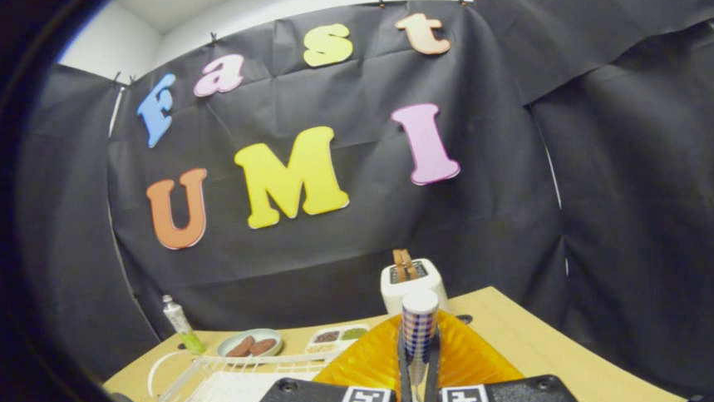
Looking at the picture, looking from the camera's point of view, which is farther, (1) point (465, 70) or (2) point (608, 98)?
(1) point (465, 70)

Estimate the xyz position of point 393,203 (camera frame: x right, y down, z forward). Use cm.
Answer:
(11.0, 0.9, 80.5)

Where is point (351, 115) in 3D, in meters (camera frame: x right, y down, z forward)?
(-0.030, -0.320, 0.842)

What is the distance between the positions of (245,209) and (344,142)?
40.3cm

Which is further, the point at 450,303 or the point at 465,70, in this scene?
the point at 465,70

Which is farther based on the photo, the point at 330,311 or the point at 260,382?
the point at 330,311

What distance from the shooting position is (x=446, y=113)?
80.2cm

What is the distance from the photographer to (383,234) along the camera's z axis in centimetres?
79.9

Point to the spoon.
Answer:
[419, 335]

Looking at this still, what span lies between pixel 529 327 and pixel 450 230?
45.7 cm

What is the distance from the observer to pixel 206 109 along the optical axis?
856 millimetres

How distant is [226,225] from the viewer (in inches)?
32.42

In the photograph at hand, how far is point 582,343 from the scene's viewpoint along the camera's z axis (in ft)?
1.95

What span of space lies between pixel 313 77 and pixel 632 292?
129.5 centimetres

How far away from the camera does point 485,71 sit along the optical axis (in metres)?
0.79

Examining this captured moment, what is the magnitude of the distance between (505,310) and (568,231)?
18.43 inches

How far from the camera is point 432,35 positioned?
0.83 meters

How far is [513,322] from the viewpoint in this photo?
41.3 centimetres
